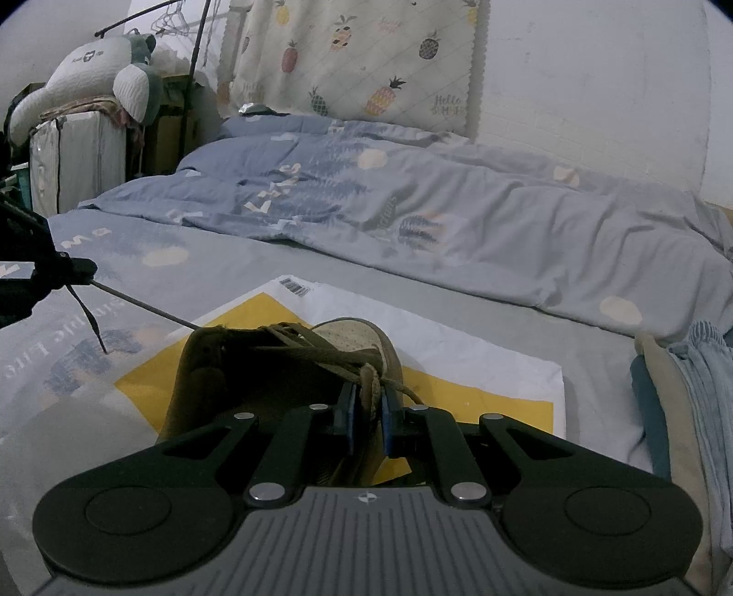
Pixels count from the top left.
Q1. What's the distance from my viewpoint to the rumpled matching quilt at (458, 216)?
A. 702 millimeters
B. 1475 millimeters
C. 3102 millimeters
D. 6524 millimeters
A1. A

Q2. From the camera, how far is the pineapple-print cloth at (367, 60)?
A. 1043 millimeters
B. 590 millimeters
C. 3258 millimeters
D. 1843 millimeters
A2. A

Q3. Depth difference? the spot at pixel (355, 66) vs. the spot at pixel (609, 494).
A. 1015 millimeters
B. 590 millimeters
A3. A

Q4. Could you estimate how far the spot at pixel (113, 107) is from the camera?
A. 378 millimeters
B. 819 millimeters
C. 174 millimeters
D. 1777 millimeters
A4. B

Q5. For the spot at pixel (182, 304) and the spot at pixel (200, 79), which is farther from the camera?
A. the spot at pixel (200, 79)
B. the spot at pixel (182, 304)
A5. A

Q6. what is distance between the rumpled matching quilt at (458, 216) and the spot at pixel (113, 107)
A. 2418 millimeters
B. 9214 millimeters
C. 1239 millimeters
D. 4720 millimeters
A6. C

